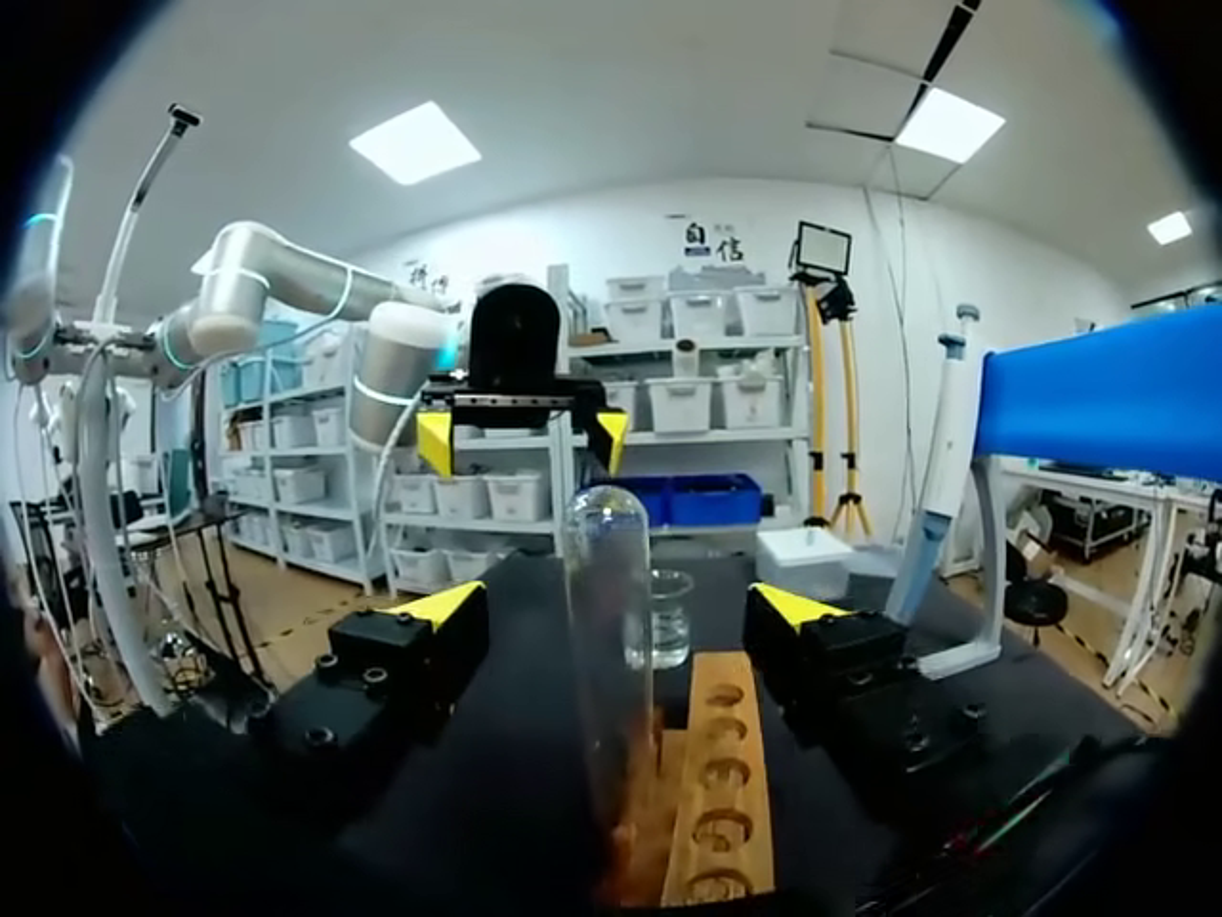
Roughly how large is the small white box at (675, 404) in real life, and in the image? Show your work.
Actual size: about 25.5 cm
Edge pixels: (651, 406), (710, 403)
Apparent size = sqrt((710 - 651)^2 + (406 - 403)^2) = 59 px
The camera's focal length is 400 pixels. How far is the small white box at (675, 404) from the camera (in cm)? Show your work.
Depth = focal length * actual size / apparent size = 400 * 25.5 / 59 = 172.9 cm
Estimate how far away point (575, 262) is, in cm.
237.2
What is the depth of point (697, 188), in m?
2.219
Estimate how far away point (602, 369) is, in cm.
218.6
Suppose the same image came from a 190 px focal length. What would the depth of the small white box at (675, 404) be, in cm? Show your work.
Depth = focal length * actual size / apparent size = 190 * 25.5 / 59 = 82.1 cm
